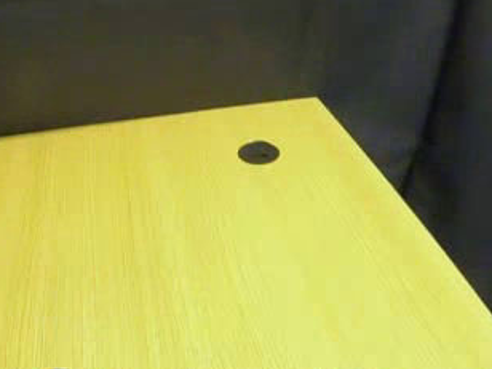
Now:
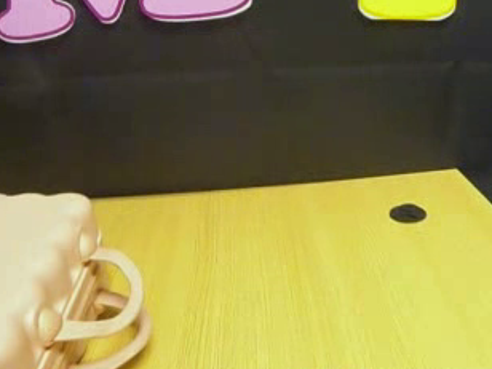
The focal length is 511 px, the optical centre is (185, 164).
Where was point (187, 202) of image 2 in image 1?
[15, 148]
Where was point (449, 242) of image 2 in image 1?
[304, 187]
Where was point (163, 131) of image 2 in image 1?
out of view
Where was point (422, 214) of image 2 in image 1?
[274, 153]
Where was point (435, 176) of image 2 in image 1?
[290, 106]
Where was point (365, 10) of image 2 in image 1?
out of view
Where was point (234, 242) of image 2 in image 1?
[62, 195]
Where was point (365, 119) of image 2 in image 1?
[205, 48]
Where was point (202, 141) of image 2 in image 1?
[22, 82]
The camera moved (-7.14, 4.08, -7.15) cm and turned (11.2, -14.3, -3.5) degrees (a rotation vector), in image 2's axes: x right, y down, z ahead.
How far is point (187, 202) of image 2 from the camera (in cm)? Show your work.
Same point in image 1: (15, 148)
Lens distortion: too large to triangulate
Depth by eye ≈ 83.4 cm
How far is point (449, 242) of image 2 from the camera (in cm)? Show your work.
Same point in image 1: (304, 187)
Lens distortion: too large to triangulate
Depth by eye ≈ 62.3 cm
